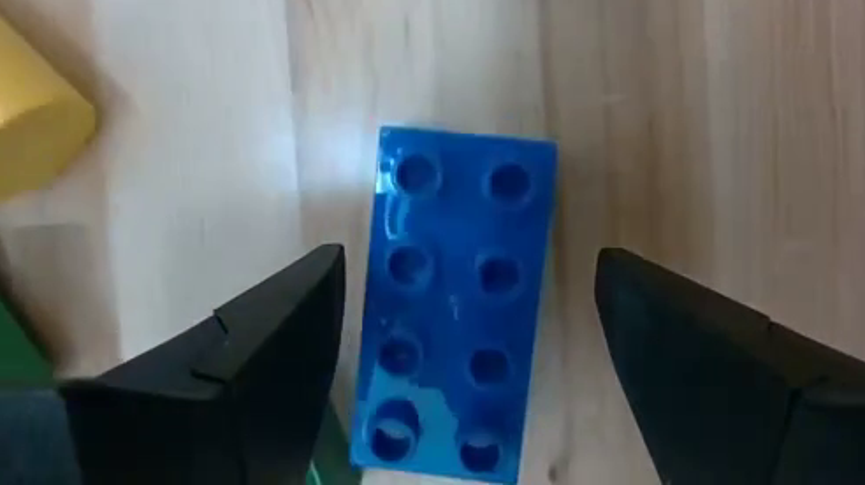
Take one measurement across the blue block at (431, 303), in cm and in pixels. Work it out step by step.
Physical size: about 3.0 cm
Edge pixels: (367, 297), (537, 313)
Apparent size = sqrt((537 - 367)^2 + (313 - 297)^2) = 171 px
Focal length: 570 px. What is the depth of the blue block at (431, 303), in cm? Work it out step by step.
Depth = focal length * physical size / apparent size = 570 * 3.0 / 171 = 10.0 cm
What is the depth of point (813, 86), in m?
0.118
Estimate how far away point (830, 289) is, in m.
0.120
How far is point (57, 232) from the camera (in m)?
0.128
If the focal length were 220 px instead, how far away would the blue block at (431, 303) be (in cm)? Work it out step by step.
Depth = focal length * physical size / apparent size = 220 * 3.0 / 171 = 3.9 cm
